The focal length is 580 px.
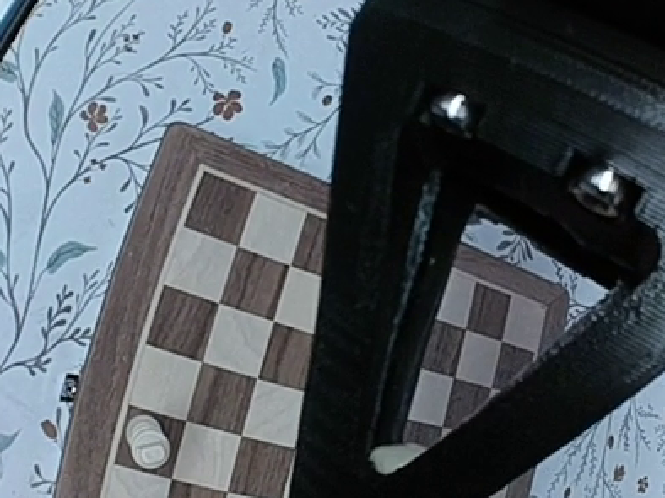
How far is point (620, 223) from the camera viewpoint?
0.059m

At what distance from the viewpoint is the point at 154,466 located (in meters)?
0.260

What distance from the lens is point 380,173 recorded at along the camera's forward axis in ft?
0.239

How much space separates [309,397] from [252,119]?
0.896ft

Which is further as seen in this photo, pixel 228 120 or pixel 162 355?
pixel 228 120

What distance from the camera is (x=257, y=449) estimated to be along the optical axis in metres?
0.282

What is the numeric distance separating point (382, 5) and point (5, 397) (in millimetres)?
277

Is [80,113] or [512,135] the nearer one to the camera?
[512,135]

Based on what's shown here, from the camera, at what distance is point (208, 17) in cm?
32.7

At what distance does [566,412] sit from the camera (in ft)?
0.202

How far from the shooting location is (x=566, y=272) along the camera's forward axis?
0.411 meters

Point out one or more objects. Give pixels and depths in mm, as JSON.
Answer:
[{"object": "board", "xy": [225, 345], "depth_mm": 284}]

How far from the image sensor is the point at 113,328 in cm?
26.3

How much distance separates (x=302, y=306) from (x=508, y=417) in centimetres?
24.0

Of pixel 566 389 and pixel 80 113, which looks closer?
pixel 566 389

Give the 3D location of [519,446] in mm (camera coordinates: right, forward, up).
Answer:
(22, 65, -24)

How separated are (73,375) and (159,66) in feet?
0.575

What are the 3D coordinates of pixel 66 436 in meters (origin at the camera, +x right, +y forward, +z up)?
(-0.130, 0.248, -0.088)
